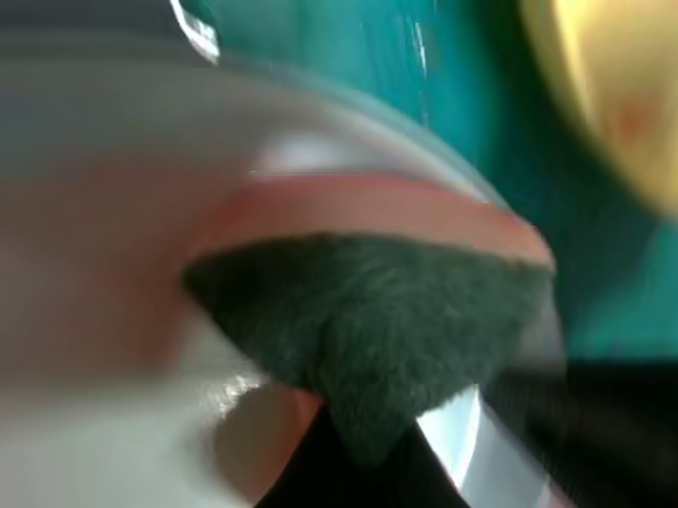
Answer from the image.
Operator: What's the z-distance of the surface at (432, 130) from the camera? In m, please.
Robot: The camera is 0.101 meters from the surface at (432, 130).
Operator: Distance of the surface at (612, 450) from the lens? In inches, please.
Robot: Looks like 4.0 inches.
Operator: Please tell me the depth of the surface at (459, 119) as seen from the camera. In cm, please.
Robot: It's 10.2 centimeters away.
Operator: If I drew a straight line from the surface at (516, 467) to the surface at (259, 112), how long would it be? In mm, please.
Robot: Approximately 129 millimeters.
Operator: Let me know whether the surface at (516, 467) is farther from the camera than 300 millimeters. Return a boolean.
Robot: False
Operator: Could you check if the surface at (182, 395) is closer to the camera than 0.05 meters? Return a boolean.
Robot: False
